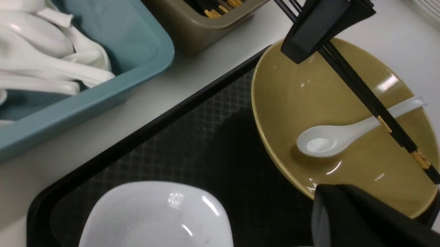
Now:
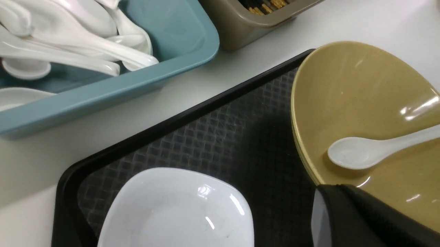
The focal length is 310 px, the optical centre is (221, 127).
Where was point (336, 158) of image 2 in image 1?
[306, 148]
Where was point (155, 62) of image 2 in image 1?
[112, 77]
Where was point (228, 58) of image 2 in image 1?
[191, 62]
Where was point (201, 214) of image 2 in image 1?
[178, 223]
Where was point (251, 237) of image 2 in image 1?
[230, 238]
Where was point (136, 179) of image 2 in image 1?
[106, 198]
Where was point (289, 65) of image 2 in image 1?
[251, 63]
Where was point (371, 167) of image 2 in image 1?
[339, 153]
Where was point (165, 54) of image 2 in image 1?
[123, 66]
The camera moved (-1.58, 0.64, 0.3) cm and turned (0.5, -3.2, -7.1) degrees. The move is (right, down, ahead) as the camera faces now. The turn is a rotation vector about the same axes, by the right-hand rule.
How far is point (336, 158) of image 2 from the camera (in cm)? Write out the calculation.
Same point in image 1: (306, 148)
Lens distortion: small
Corrected for the turn = (306, 148) rotated by (-0.5, 3.2, 7.1) degrees = (321, 163)
Shift in x = 321 − 336 = -15 px
Pixels from centre = 321 − 221 = 100 px
Depth = (focal length × move right − pixels from centre × move ahead) ÷ shift = (310 × (-1.58) − 100 × 0.3) ÷ (-15) = (-489.8 − 30) ÷ (-15) = -519.8 ÷ (-15) = 34.7 cm
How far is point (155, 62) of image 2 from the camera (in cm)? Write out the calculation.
Same point in image 1: (112, 77)
Lens distortion: small
Corrected for the turn = (112, 77) rotated by (-0.5, 3.2, 7.1) degrees = (138, 69)
Shift in x = 138 − 155 = -17 px
Pixels from centre = 138 − 221 = -83 px
Depth = (focal length × move right − pixels from centre × move ahead) ÷ shift = (310 × (-1.58) − (-83) × 0.3) ÷ (-17) = (-489.8 − (-24.9)) ÷ (-17) = -464.9 ÷ (-17) = 27.3 cm
